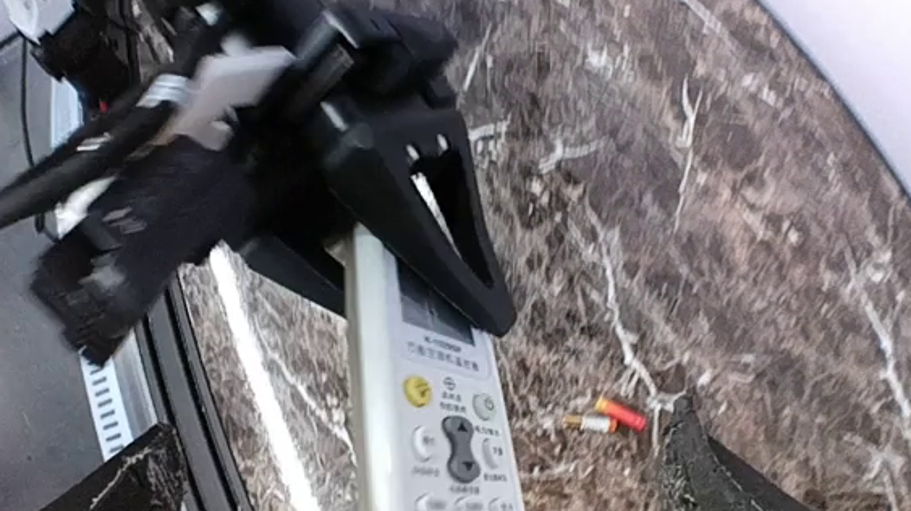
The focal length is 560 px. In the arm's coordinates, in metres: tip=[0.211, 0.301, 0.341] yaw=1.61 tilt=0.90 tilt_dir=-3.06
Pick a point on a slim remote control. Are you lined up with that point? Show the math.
Slim remote control: at (437, 440)
Going straight down, the gripper lands at: (427, 455)
Error right in the picture ≈ 0.002 m
Error up in the picture ≈ 0.004 m
Picture right, in the arm's axes = (cos(yaw), sin(yaw)) = (cos(1.61), sin(1.61)) = (-0.039, 0.999)
Picture up, in the arm's axes = (-sin(yaw), cos(yaw)) = (-0.999, -0.039)
Move = error right × picture right + error up × picture up = 0.002 × (-0.039, 0.999) + 0.004 × (-0.999, -0.039) = (-0.004, 0.002) m
Target = tip + move = (0.211, 0.301) + (-0.004, 0.002) = (0.207, 0.303) m
Distance to move = √((-0.004)² + 0.002²) = 0.004 m
Lined up (within 0.02 m)? 0.004 < 0.02, so yes
